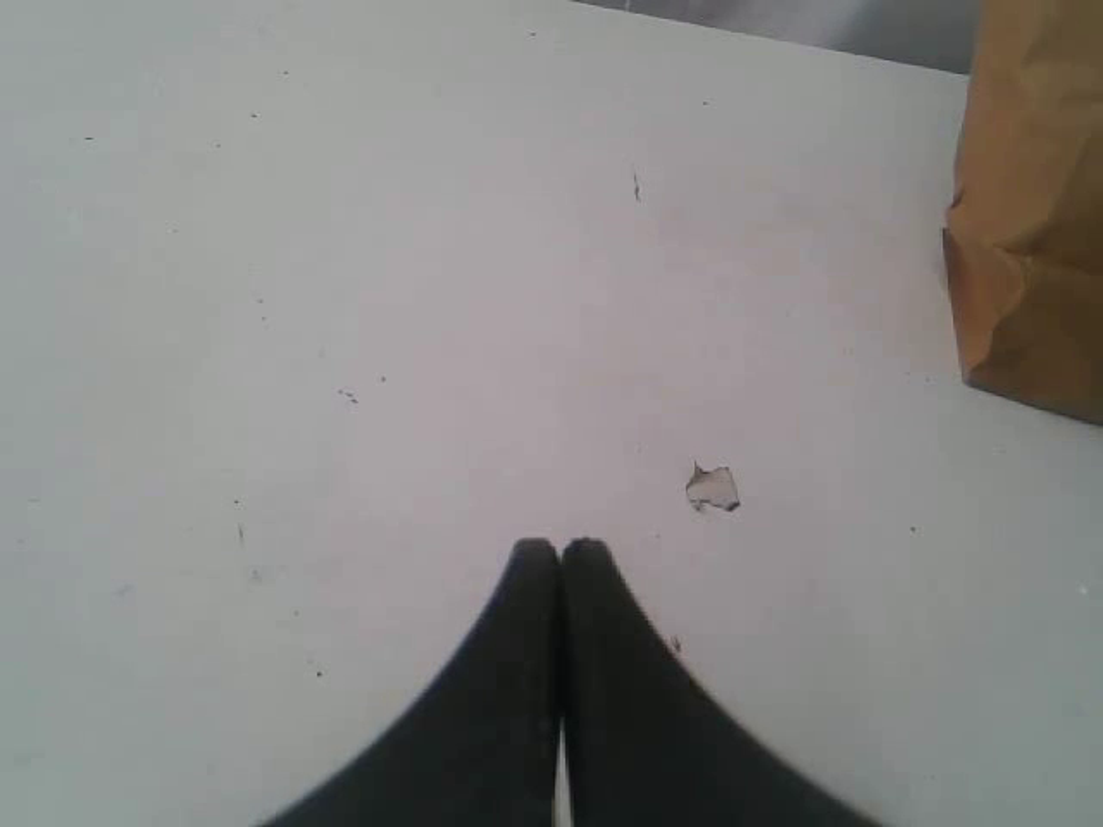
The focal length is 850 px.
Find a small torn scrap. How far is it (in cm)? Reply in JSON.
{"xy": [710, 486], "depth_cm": 31.9}
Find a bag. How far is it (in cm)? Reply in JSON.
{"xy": [1024, 219], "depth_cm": 36.2}
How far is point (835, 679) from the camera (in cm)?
26.9
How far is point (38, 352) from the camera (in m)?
0.312
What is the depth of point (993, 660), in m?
0.286
